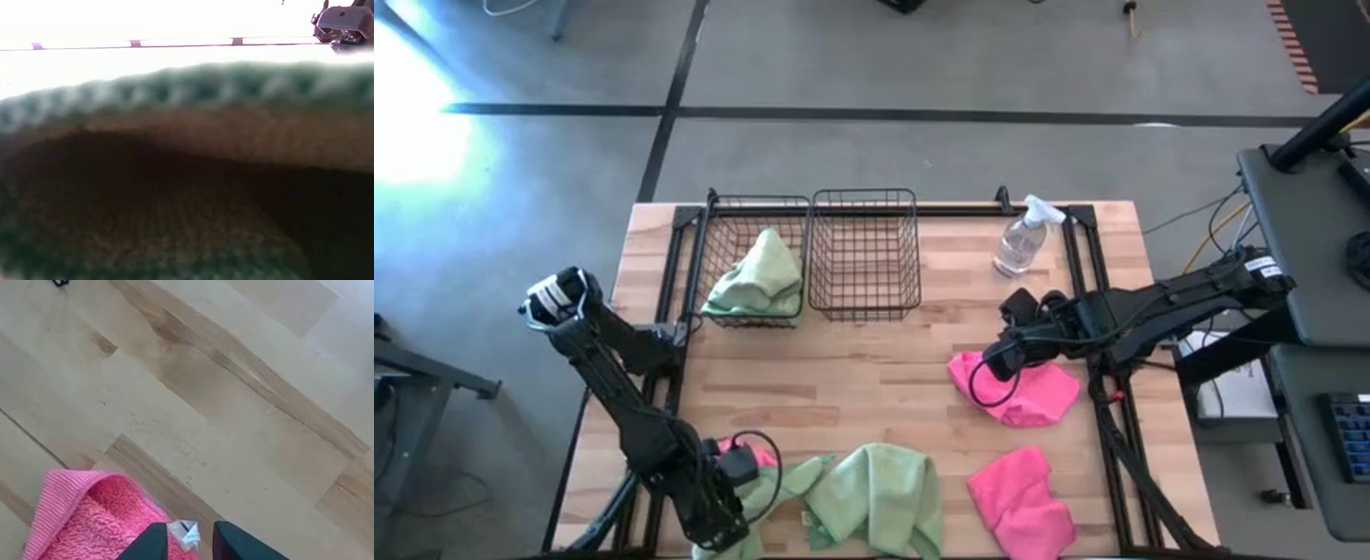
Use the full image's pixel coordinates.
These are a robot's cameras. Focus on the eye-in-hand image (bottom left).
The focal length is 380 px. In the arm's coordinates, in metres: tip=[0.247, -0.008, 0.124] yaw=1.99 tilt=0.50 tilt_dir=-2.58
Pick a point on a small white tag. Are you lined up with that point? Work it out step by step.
Small white tag: at (186, 532)
Going straight down, the gripper lands at: (195, 535)
Error right in the picture ~ -0.005 m
Error up in the picture ~ 0.002 m
Picture right, in the arm's axes = (cos(yaw), sin(yaw)) = (cos(1.99), sin(1.99)) = (-0.407, 0.913)
Picture up, in the arm's axes = (-sin(yaw), cos(yaw)) = (-0.913, -0.407)
Move = error right * picture right + error up * picture up = -0.005 * (-0.407, 0.913) + 0.002 * (-0.913, -0.407) = (0.000, -0.005) m
New position = tip + move = (0.247, -0.008) + (0.000, -0.005) = (0.247, -0.013) m
Distance to move = sqrt(0.000**2 + (-0.005)**2) = 0.005 m
Lined up (within 0.02 m)? 0.005 < 0.02, so yes
